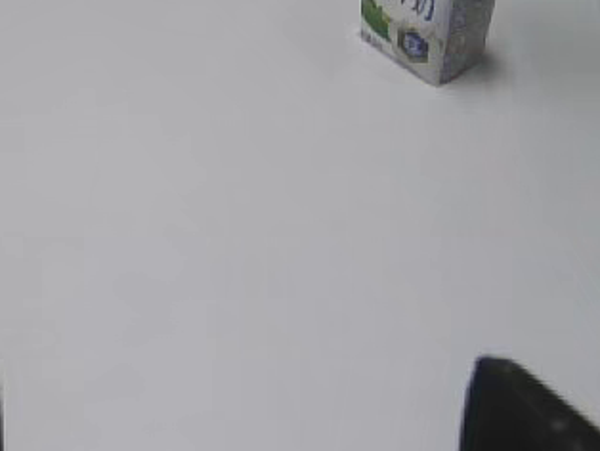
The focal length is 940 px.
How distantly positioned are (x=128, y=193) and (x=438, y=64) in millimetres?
175

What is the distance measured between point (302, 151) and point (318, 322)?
0.340 feet

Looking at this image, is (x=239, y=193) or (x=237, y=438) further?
(x=239, y=193)

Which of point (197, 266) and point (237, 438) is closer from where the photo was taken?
point (237, 438)

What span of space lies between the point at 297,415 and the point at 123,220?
13.1 centimetres

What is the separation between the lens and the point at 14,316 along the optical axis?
1.350 ft

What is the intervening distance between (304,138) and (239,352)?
133 millimetres

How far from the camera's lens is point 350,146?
0.48 m

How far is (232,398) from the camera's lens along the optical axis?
39.0cm

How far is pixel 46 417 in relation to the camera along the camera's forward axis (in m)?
0.38

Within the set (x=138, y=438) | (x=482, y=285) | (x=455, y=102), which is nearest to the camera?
(x=138, y=438)

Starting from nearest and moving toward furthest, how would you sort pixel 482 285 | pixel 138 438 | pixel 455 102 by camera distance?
pixel 138 438, pixel 482 285, pixel 455 102

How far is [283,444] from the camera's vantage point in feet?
1.24

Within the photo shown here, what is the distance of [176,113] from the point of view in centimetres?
49.8

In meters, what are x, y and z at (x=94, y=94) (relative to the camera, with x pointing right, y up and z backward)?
(-0.113, 0.072, -0.507)

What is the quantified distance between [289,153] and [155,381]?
144mm

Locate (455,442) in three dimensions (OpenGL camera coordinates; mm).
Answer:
(60, -84, -381)

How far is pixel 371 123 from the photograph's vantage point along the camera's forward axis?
0.49 m

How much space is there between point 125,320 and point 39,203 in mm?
85

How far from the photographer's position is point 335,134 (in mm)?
489

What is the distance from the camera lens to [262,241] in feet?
1.45

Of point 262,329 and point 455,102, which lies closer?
point 262,329

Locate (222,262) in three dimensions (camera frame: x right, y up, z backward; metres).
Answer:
(-0.036, -0.017, -0.435)
